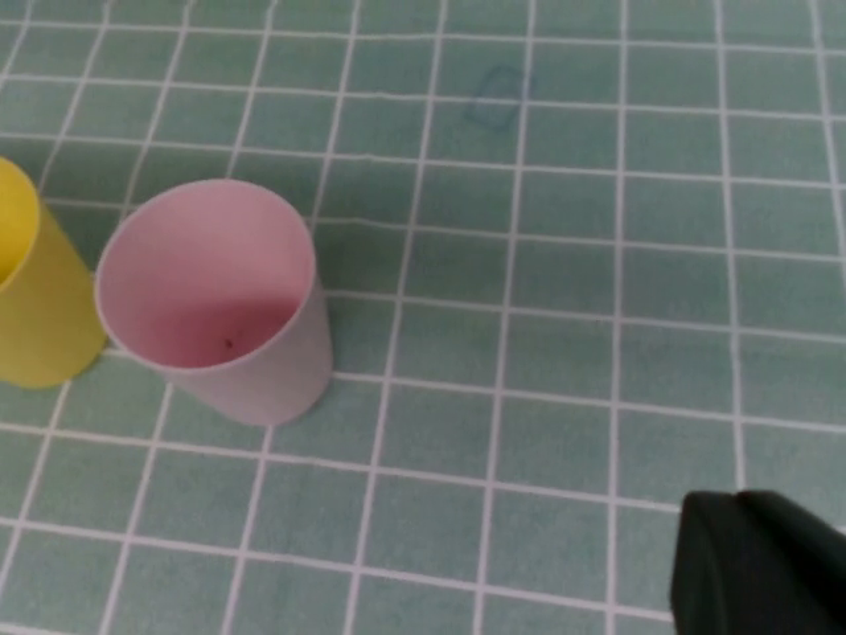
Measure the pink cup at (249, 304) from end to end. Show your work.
Real span ≈ 10.1 cm
Edges: (123, 224), (331, 357)
Apparent span = √((331 - 123)² + (357 - 224)²) = 247 px
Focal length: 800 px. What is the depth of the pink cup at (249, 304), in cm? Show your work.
Depth = focal length × real span / apparent span = 800 × 10.1 / 247 = 32.7 cm
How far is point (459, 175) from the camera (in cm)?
41.7
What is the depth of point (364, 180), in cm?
42.0
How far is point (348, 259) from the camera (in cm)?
39.7
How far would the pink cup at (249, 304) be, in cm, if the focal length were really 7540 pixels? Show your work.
Depth = focal length × real span / apparent span = 7540 × 10.1 / 247 = 308.3 cm
